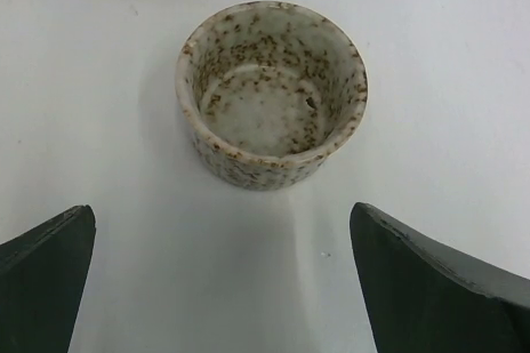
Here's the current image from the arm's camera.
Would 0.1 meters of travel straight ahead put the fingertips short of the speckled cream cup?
No.
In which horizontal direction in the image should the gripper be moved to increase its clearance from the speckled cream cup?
Left.
